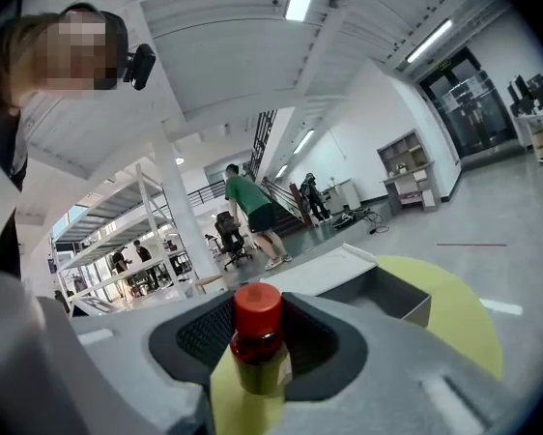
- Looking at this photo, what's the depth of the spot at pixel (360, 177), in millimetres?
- 3227 millimetres
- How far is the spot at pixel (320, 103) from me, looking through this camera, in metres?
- 2.872 metres
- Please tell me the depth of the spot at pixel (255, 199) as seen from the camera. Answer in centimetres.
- 185.9 centimetres
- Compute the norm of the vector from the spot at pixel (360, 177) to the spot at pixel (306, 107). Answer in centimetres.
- 205.8 centimetres
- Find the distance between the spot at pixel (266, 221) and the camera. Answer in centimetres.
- 189.7 centimetres
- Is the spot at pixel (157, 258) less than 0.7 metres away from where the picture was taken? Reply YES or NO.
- NO
